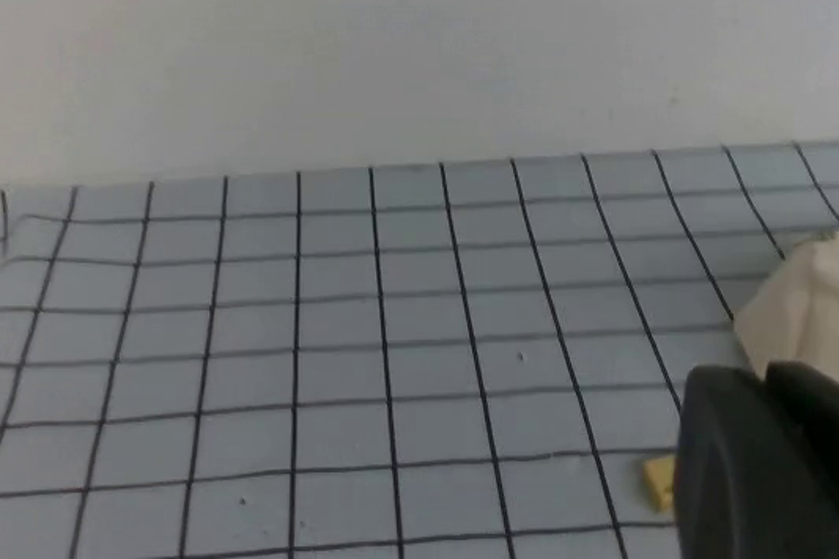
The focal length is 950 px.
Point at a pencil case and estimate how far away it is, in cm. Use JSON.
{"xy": [831, 282], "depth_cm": 43.8}
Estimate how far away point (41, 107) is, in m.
0.610
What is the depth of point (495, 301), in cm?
55.7
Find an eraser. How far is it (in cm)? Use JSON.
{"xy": [657, 479], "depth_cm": 44.5}
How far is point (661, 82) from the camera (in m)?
0.643
